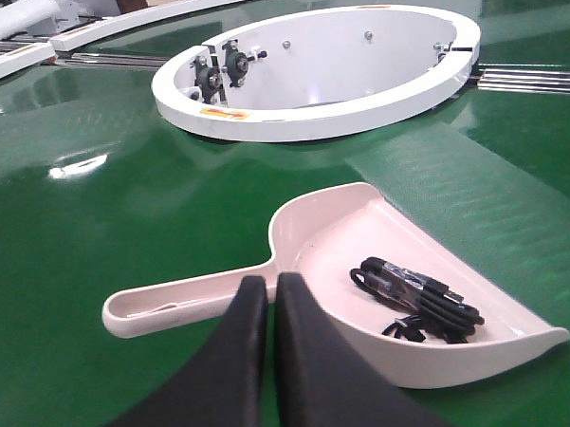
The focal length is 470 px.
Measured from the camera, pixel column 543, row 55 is 31.4 in away.
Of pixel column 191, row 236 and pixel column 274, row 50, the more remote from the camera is pixel column 274, row 50.
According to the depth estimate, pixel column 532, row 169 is 20.6 in from the camera.
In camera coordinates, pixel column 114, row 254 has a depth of 19.4 in.
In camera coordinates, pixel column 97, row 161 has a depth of 26.7 in.
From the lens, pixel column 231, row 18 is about 54.4 in away.
